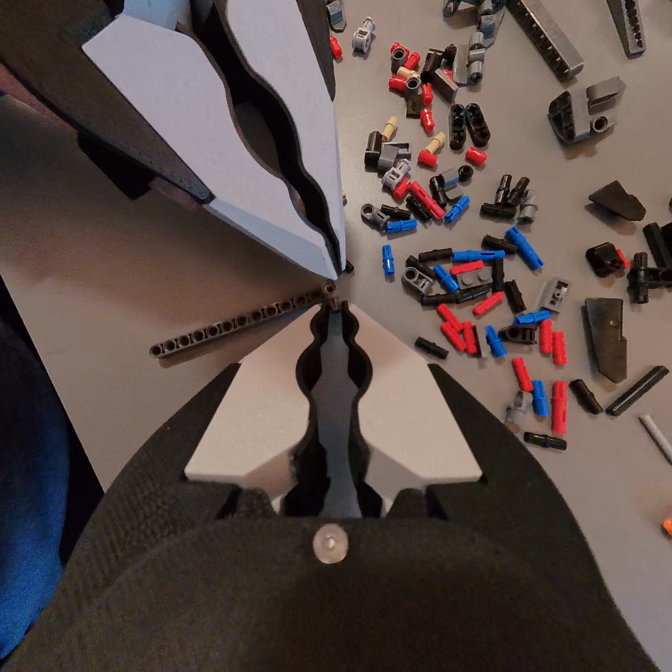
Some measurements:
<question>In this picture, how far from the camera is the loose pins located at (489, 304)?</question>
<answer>0.146 m</answer>
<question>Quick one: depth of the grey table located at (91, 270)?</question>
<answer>0.176 m</answer>
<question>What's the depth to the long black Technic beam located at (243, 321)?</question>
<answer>0.161 m</answer>
